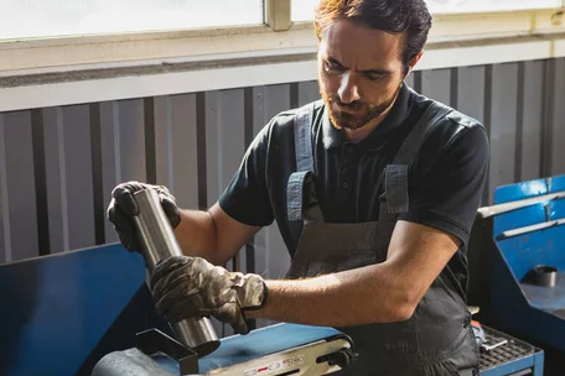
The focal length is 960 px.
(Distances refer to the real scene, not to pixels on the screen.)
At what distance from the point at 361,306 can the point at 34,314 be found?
94 cm

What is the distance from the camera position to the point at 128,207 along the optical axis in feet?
5.48

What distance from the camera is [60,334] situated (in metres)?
2.33

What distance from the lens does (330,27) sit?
1.84m

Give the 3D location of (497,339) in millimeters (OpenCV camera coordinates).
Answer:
(628, 444, 2781)

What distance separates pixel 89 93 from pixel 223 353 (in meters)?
0.96

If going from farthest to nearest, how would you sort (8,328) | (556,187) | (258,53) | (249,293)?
(556,187)
(258,53)
(8,328)
(249,293)

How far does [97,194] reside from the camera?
2445 mm

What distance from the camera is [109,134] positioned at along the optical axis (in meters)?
2.44

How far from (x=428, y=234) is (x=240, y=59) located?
3.53 ft

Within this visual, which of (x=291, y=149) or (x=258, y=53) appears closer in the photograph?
(x=291, y=149)

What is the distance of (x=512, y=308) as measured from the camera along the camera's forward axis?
306 centimetres

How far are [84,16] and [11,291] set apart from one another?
0.72 meters

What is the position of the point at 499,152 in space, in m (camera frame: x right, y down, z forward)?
(0.75, -0.12, 3.28)

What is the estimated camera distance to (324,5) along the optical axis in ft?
6.15

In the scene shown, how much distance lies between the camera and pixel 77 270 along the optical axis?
2.35 m

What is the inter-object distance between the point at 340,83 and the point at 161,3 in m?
0.91

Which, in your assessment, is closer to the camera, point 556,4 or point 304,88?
point 304,88

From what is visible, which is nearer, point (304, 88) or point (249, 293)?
point (249, 293)

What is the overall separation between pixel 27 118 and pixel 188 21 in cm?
56

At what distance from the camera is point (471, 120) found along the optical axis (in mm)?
1853

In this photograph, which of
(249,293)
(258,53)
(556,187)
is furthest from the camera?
(556,187)

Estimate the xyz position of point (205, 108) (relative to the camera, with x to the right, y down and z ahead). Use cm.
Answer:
(-21, -22, 259)
